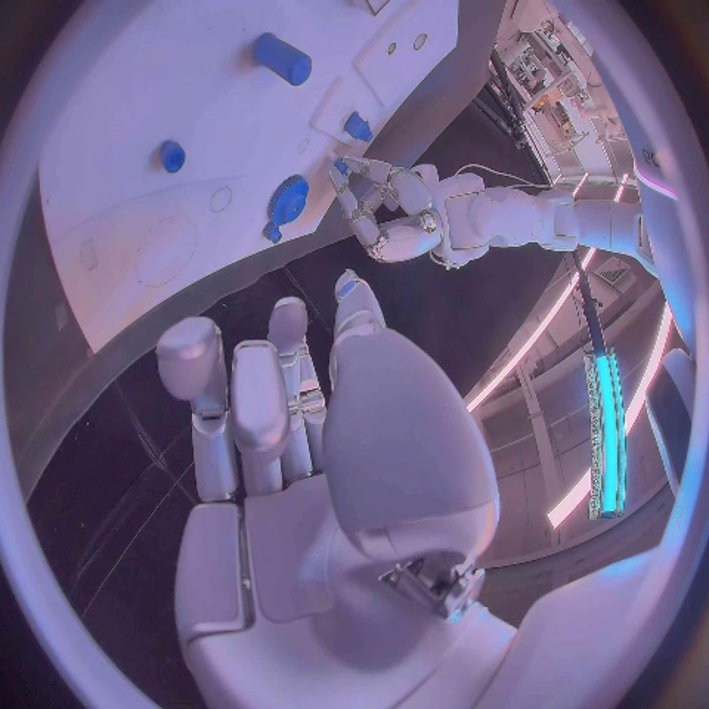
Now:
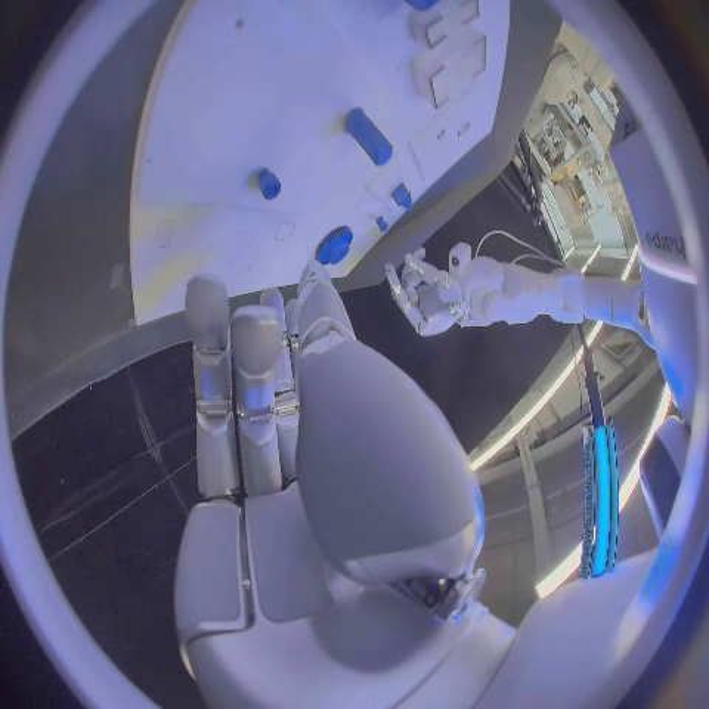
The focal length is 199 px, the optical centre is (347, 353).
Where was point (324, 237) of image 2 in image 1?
[272, 193]
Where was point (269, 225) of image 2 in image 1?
[199, 199]
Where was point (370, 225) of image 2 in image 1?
[326, 169]
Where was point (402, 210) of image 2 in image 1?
[363, 145]
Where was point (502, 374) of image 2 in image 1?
[496, 307]
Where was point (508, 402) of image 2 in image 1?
[505, 334]
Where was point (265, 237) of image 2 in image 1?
[199, 214]
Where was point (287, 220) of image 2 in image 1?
[219, 187]
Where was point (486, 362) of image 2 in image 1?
[478, 296]
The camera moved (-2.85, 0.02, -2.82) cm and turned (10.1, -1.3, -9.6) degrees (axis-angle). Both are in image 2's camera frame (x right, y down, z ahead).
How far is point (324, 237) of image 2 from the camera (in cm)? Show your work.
Match in image 1: (272, 193)
Lens distortion: too large to triangulate
Depth by eye: about 25.4 cm
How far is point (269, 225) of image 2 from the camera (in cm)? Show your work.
Match in image 1: (199, 199)
Lens distortion: too large to triangulate
Depth by eye: about 17.0 cm
